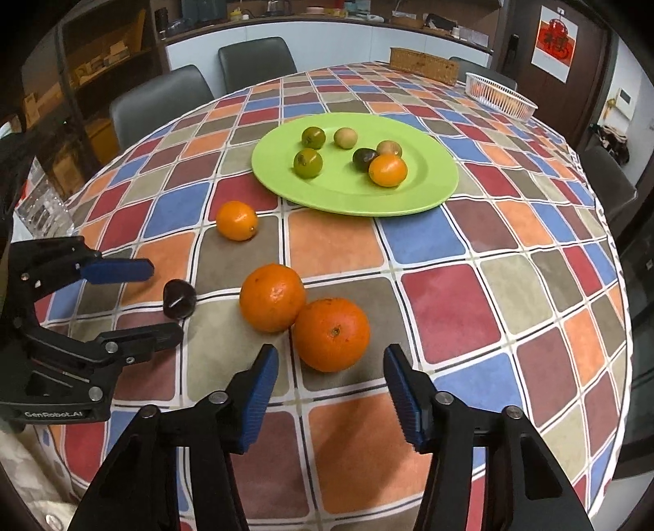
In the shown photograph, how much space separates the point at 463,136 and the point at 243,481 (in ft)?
1.64

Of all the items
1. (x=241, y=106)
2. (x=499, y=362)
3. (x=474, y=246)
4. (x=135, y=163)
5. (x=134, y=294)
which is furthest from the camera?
(x=241, y=106)

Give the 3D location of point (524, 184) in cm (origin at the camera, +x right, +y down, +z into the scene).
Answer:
(28.2, -14.1, 26.6)

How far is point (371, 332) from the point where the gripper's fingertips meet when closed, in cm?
3.5

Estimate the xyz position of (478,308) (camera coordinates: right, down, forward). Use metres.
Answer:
(0.109, 0.020, 0.163)

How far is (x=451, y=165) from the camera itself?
0.23 m

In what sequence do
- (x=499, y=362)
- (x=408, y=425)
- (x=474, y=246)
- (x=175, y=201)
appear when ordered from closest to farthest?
(x=408, y=425) → (x=499, y=362) → (x=474, y=246) → (x=175, y=201)

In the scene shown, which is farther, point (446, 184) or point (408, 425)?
point (446, 184)

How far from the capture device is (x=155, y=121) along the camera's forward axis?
566mm

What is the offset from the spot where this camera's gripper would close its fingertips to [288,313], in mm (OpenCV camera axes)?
(-24, -20, 4)

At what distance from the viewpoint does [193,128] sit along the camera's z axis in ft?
1.12

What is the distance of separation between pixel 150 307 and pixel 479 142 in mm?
495

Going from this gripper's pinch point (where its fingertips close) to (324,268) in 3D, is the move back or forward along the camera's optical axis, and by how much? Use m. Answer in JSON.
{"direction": "forward", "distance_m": 0.050}

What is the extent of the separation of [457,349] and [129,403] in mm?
230

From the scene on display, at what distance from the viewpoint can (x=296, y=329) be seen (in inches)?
5.17

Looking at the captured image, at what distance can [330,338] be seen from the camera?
12.1 cm

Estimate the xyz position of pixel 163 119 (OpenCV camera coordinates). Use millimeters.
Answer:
(-571, -553, 585)

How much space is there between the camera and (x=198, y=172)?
9.98 inches

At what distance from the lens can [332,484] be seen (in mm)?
105

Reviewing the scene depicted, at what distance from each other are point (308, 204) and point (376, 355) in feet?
0.39

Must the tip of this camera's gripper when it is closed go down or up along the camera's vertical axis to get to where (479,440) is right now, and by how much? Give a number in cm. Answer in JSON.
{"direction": "down", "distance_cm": 1.7}

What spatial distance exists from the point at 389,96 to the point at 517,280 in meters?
0.47

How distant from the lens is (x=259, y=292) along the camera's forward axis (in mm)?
132

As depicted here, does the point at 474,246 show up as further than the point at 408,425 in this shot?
Yes

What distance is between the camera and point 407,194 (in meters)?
0.21

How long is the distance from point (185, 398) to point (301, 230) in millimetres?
151

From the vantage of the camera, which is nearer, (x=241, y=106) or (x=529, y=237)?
(x=529, y=237)
